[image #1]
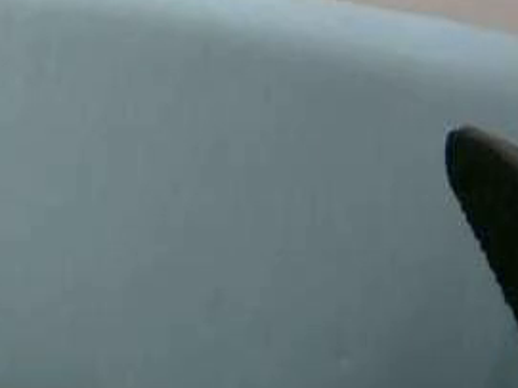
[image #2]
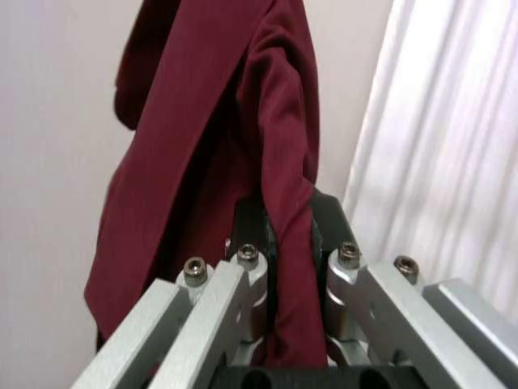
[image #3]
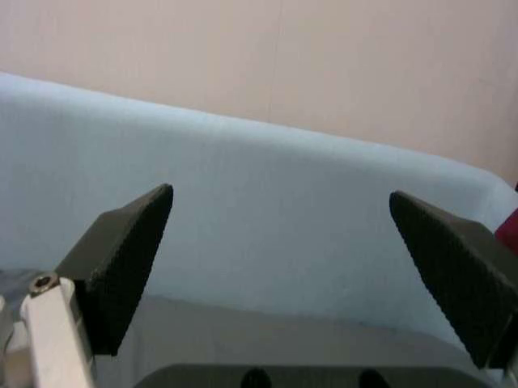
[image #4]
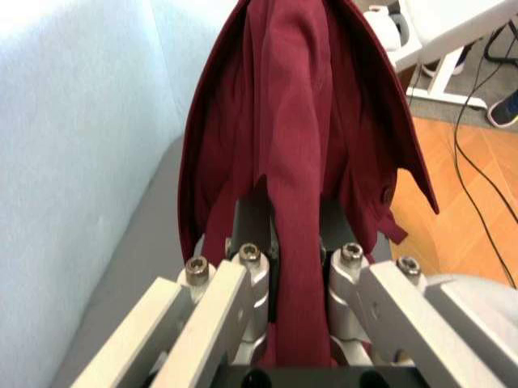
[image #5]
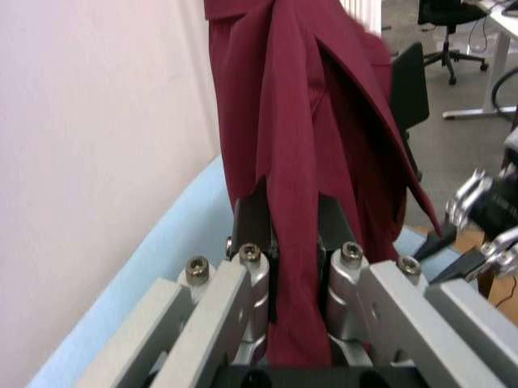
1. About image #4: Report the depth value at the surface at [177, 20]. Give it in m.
0.612 metres
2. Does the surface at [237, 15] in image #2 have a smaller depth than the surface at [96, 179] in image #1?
yep
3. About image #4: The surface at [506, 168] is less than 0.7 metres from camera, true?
nope
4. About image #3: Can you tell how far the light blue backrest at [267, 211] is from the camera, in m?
0.387 metres
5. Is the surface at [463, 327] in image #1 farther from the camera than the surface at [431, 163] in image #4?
nope
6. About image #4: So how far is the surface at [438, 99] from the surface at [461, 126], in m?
0.192 metres
